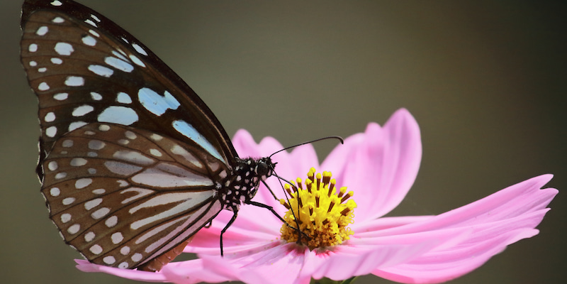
Does the pink petal located at (379, 164) fall at a range of less than 200 mm from the camera?
A. Yes B. No
A
what is distance of the spot at pixel (231, 193) to the camera
A. 208 mm B. 112 mm
B
Give me the depth of the spot at pixel (191, 205).
A. 110 mm B. 64 mm C. 190 mm D. 37 mm
A
